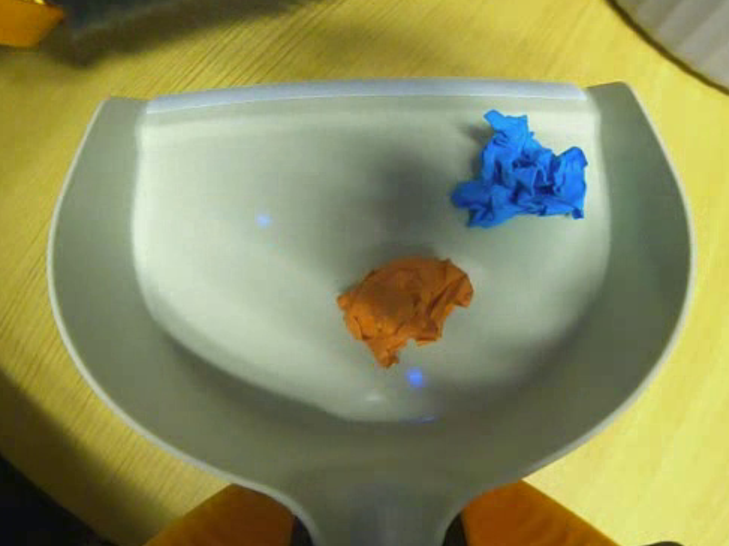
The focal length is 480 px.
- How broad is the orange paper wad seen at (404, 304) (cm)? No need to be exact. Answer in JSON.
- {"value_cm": 5}
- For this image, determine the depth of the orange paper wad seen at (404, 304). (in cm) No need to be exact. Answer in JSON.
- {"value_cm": 17}
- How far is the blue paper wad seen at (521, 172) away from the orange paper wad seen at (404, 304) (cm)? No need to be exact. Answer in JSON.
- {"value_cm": 7}
